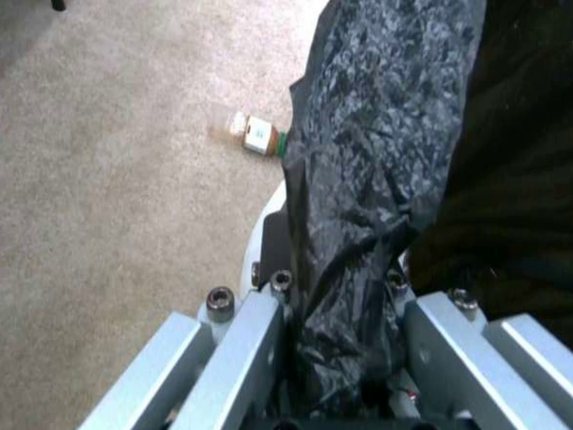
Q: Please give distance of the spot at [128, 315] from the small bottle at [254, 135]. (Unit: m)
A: I get 0.33 m.
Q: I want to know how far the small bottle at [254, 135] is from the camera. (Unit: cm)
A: Around 64 cm.
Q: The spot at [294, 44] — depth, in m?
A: It's roughly 0.91 m from the lens.
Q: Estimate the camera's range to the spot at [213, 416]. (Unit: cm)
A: Somewhere near 7 cm.
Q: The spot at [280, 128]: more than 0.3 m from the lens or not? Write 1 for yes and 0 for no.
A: 1
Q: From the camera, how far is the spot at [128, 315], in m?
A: About 0.46 m.
